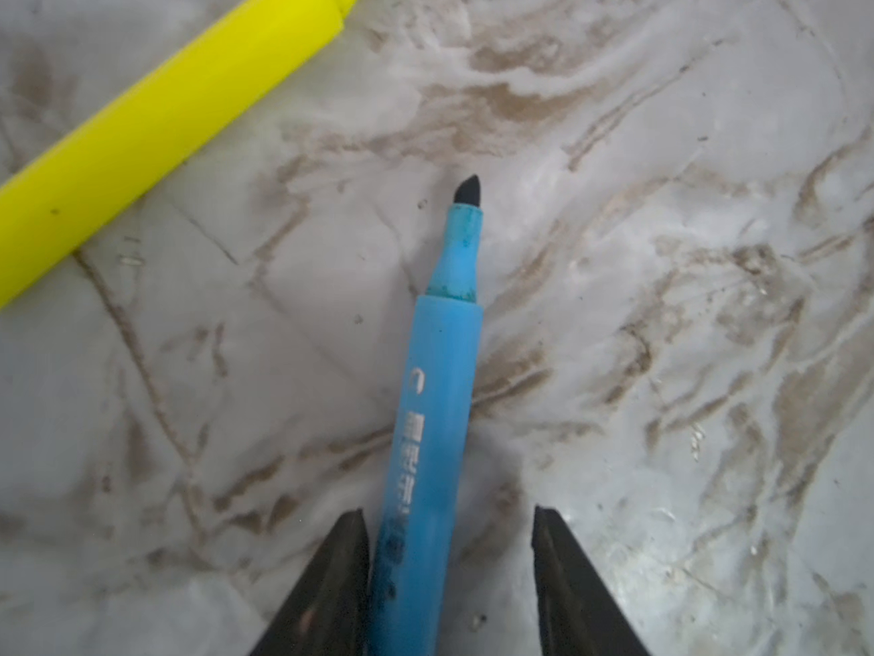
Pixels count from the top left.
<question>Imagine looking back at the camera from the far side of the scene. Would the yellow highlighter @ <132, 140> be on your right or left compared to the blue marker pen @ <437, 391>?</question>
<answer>Right</answer>
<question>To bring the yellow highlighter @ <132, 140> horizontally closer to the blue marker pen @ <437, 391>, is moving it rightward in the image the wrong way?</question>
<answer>No</answer>
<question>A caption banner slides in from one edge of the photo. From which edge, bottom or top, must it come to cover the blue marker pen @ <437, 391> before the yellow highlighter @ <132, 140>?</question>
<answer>Bottom</answer>
